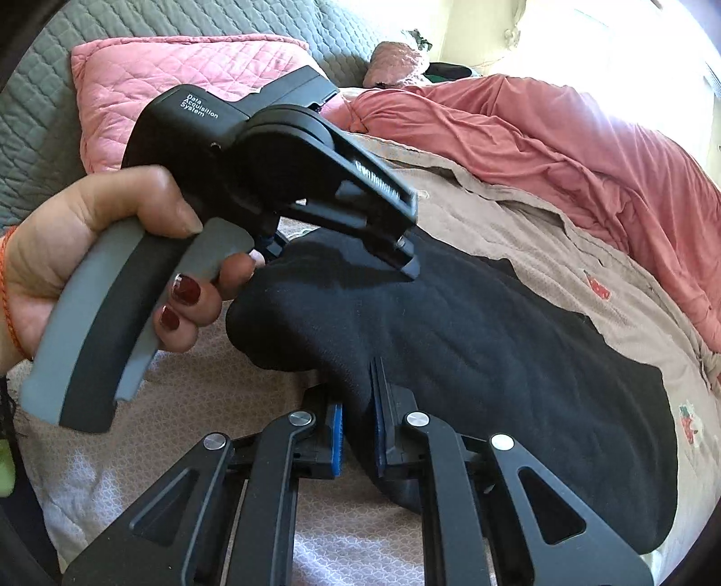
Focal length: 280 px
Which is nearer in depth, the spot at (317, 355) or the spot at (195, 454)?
spot at (195, 454)
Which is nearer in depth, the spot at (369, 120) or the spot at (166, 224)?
spot at (166, 224)
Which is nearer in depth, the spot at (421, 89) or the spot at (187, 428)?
spot at (187, 428)
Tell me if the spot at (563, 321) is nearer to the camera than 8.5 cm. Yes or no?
no
